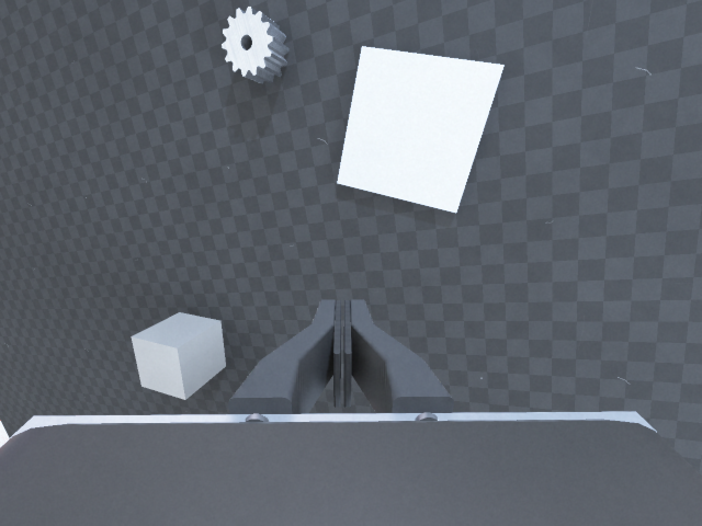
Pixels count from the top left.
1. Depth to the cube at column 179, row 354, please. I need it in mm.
Estimated at 246 mm.
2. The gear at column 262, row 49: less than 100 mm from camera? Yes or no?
no
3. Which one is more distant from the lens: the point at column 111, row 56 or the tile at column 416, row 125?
The point at column 111, row 56 is further.
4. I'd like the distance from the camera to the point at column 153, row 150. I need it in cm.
It's about 25.9 cm away.
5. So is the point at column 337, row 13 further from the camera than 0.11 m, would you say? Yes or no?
yes
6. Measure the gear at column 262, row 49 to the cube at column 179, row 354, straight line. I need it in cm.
Around 22.4 cm, point to point.
